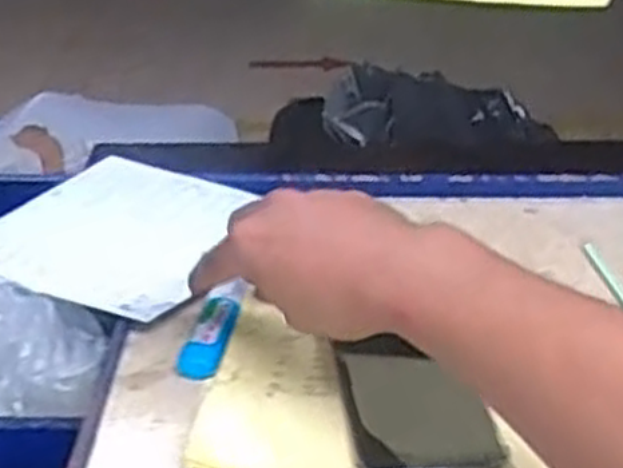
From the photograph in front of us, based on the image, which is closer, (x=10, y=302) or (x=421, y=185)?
(x=10, y=302)

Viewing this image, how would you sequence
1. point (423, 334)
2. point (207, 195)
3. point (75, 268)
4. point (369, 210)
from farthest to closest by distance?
point (207, 195) > point (75, 268) > point (369, 210) > point (423, 334)

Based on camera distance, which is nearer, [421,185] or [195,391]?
[195,391]

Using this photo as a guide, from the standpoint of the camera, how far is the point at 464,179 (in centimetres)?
80.7

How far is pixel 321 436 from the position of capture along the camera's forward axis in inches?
20.97

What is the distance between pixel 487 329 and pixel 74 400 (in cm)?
27.6

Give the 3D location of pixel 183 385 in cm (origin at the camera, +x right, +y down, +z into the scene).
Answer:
(-7.3, 8.7, 57.8)

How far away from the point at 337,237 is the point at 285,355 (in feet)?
0.45

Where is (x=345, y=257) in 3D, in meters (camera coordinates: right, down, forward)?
(0.016, 0.011, 0.477)

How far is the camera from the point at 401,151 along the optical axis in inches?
86.49

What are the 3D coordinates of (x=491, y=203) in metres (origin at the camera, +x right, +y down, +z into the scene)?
(0.140, -0.023, 0.791)

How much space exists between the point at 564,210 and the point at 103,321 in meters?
0.37

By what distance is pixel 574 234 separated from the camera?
29.56 inches

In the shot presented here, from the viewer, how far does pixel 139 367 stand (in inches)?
23.53

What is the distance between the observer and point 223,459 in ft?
1.72

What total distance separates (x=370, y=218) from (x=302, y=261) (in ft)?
0.13

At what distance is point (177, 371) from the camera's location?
58.8 cm

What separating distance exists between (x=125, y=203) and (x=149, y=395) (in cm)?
24.4

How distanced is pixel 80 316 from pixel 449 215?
31.1 centimetres

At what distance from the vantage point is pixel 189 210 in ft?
2.52

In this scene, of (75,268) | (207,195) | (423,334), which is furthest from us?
(207,195)

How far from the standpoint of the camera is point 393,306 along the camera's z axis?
0.46 m

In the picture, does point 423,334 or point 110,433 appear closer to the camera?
point 423,334
